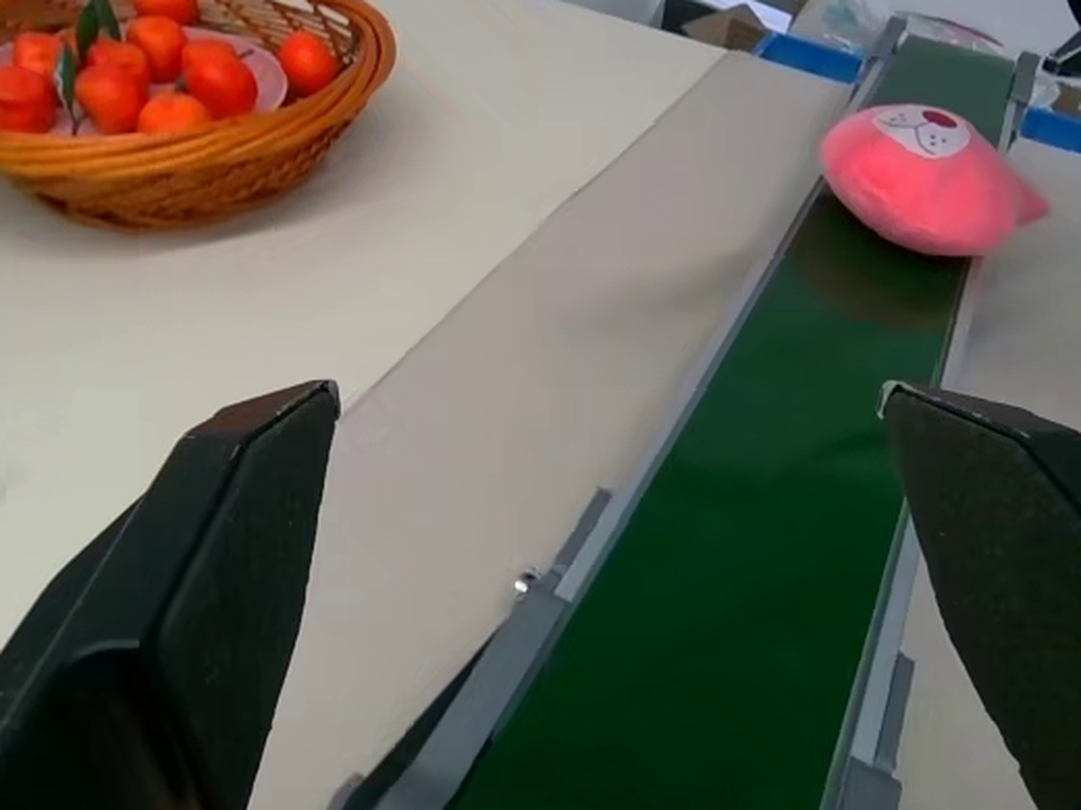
How far should the jaws open to grab the toy at <926, 179>? Roughly is fine. 6 cm.
How long is the toy at <926, 179> physically? Roughly is fine. 9 cm.
